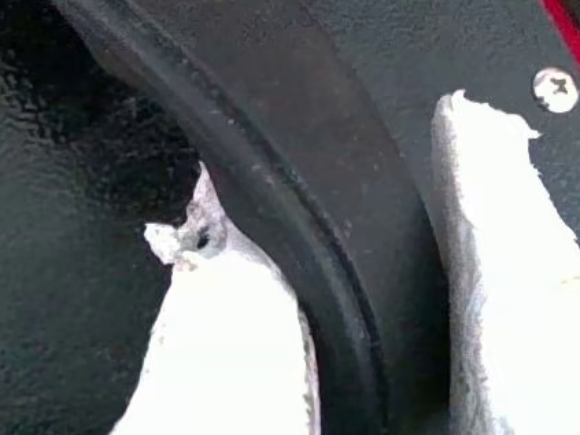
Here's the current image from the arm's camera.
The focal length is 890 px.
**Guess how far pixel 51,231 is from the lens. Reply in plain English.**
Roughly 5.9 inches from the viewpoint.

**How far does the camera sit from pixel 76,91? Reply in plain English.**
That's 6.0 inches.

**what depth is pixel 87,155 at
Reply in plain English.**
6.0 inches or so.

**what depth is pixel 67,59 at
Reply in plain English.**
Looks like 6.1 inches.

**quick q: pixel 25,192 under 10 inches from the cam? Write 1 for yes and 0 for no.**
1

